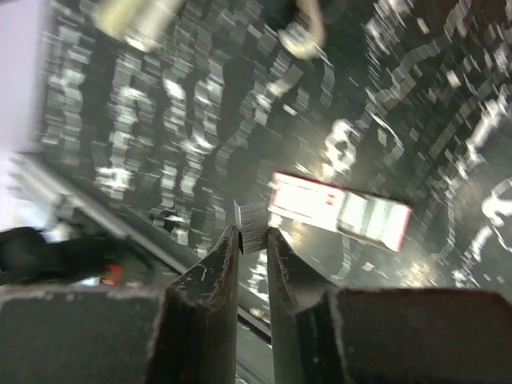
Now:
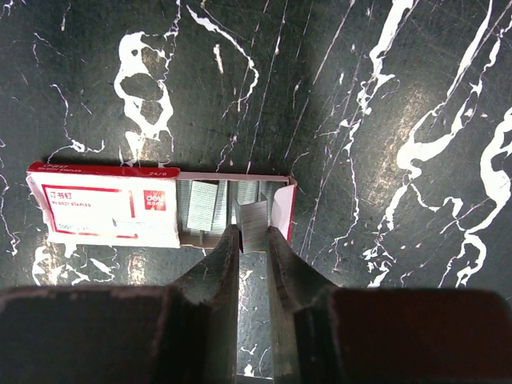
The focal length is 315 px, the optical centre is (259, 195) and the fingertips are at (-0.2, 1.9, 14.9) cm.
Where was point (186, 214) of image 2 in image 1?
[343, 211]
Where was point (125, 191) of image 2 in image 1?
[317, 192]
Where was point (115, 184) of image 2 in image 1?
[314, 187]
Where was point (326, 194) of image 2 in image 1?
[432, 223]
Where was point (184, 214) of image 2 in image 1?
[342, 212]
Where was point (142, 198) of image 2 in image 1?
[325, 197]
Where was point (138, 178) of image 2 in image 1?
[326, 186]
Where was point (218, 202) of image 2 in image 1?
[363, 210]
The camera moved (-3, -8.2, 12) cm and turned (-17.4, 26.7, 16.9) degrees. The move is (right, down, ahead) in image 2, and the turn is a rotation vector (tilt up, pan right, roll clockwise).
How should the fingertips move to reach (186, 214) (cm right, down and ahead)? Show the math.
Match in image 1: (343, 211)
Lens distortion: small
With the camera's turn undone = (343, 211) rotated by (17.4, -26.7, -16.9) degrees = (181, 110)
Shift in y = 110 - 214 = -104 px
Pixels from centre = 110 - 195 = -85 px
Depth = (focal length · move down - pixels from centre · move ahead) / shift = (315 · (-8.2) - (-85) · 12) / (-104) = (-2583 - (-1020)) / (-104) = -1563 / (-104) = 15.0 cm
Right of the camera = (x - centre x) · depth / focal length = (186 - 259) · 15.0 / 315 = -3.5 cm
Down from the camera = (y - centre y) · depth / focal length = (214 - 195) · 15.0 / 315 = 0.9 cm
Offset = (right, down, depth) - fingertips = (-3.5, 0.9, 15.0) - (-0.2, 1.9, 14.9) = (-3.3, -1.0, 0.1) cm
Between the fingers? maybe
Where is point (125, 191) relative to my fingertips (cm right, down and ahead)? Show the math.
Match in image 1: (317, 192)
Lens distortion: small
With the camera's turn undone = (317, 192) rotated by (17.4, -26.7, -16.9) degrees = (148, 96)
Shift in y = 96 - 191 = -95 px
Pixels from centre = 96 - 195 = -99 px
Depth = (focal length · move down - pixels from centre · move ahead) / shift = (315 · (-8.2) - (-99) · 12) / (-95) = (-2583 - (-1188)) / (-95) = -1395 / (-95) = 14.7 cm
Right of the camera = (x - centre x) · depth / focal length = (125 - 259) · 14.7 / 315 = -6.3 cm
Down from the camera = (y - centre y) · depth / focal length = (191 - 195) · 14.7 / 315 = -0.2 cm
Offset = (right, down, depth) - fingertips = (-6.3, -0.2, 14.7) - (-0.2, 1.9, 14.9) = (-6.1, -2.1, -0.2) cm
Between the fingers? no
